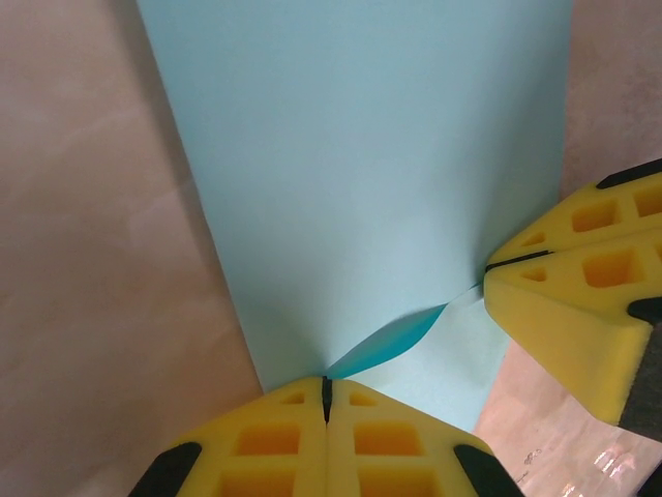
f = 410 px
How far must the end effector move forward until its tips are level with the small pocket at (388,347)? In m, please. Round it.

0.01 meters

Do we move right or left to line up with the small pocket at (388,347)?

right

